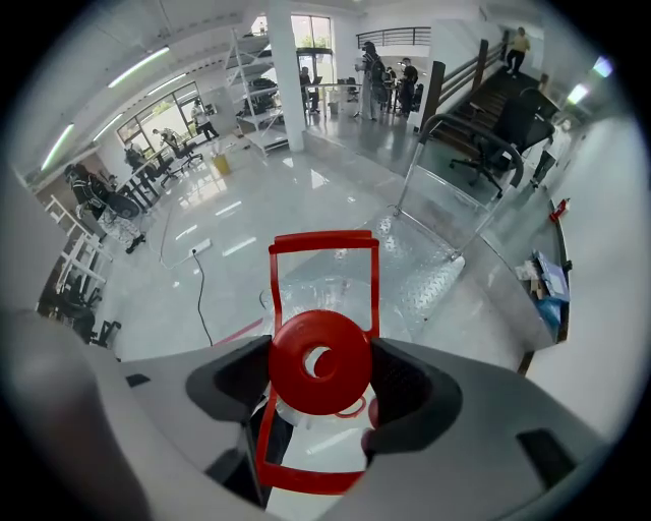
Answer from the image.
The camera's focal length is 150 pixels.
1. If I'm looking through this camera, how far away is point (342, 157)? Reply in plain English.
From where the picture was taken, point (342, 157) is about 153.4cm away.
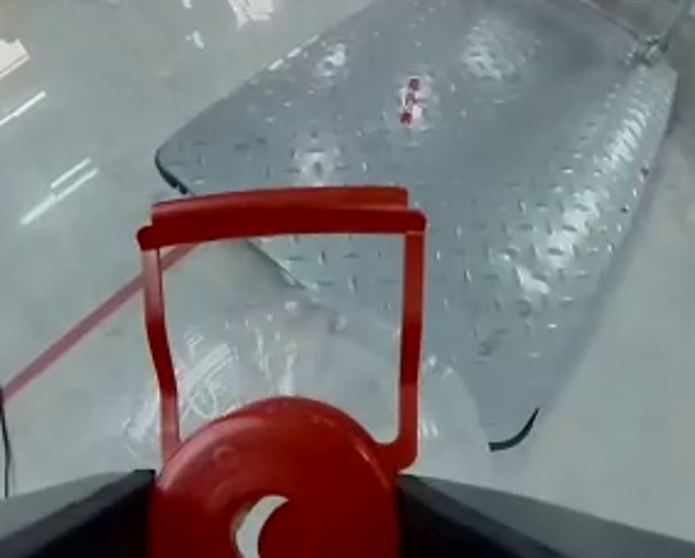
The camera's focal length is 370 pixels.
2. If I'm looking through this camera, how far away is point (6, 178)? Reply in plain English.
From where the picture was taken, point (6, 178) is about 69.9cm away.
